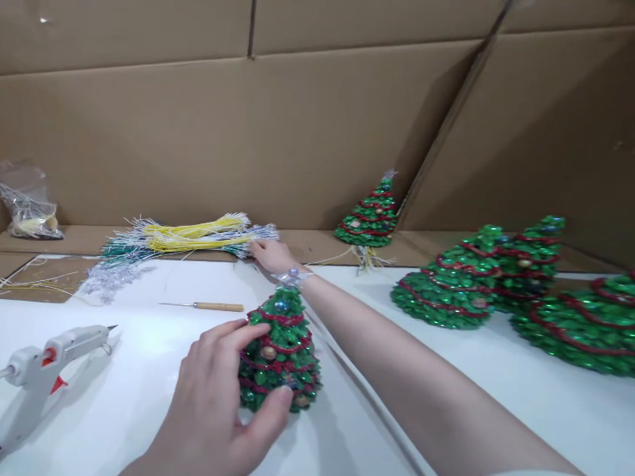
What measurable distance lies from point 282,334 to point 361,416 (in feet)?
0.47

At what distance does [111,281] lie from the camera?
36.9cm

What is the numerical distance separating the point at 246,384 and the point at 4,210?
2.384ft

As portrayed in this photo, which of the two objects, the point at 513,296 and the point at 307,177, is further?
the point at 307,177

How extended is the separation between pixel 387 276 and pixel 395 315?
10.9 centimetres

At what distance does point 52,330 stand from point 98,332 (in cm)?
10.9

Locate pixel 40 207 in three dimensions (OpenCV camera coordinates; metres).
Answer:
(-0.603, -0.093, 0.425)

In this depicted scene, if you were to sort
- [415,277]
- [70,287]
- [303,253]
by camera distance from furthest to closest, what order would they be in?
[303,253], [415,277], [70,287]

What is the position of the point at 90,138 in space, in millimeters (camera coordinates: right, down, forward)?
(-439, -285, 422)

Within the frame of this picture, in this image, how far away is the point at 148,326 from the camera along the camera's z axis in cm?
31.6

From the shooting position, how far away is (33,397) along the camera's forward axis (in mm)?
159

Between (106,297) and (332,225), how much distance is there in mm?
536

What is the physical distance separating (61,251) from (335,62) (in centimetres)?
68.8

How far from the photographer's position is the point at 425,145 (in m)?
0.67

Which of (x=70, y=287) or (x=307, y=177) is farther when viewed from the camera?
(x=307, y=177)

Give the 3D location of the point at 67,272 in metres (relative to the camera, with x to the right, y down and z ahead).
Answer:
(-0.414, 0.089, 0.350)

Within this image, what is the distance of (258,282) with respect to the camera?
0.47m

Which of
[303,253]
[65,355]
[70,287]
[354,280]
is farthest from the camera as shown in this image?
[303,253]

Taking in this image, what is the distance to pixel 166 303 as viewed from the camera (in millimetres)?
363

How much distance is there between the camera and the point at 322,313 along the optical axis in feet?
1.11

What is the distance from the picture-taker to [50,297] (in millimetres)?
295

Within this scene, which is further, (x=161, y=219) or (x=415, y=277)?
(x=161, y=219)

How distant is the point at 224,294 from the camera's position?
42.0 centimetres
